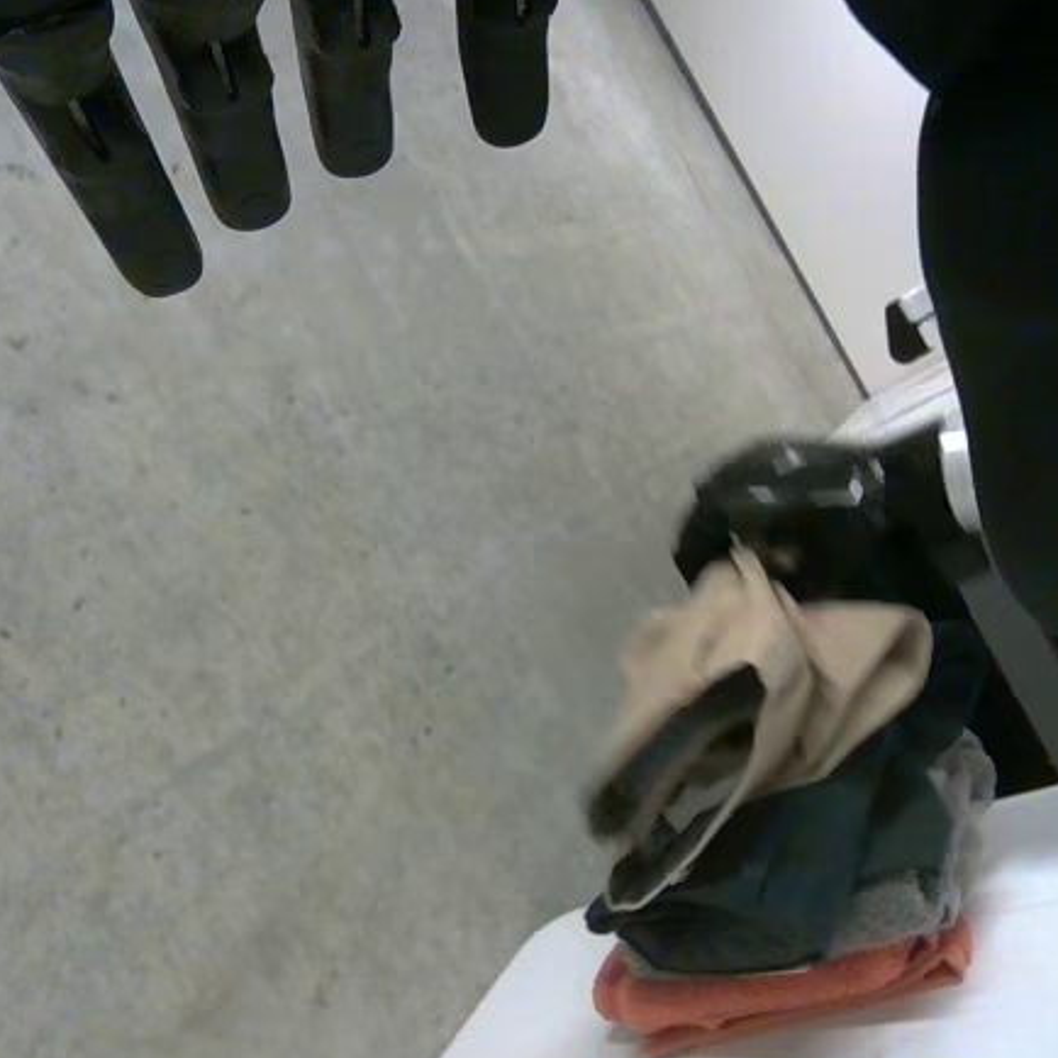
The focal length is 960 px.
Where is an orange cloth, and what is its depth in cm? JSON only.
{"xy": [776, 995], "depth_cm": 53.7}
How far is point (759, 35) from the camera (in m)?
2.43
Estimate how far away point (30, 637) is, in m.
0.65
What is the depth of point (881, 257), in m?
2.43
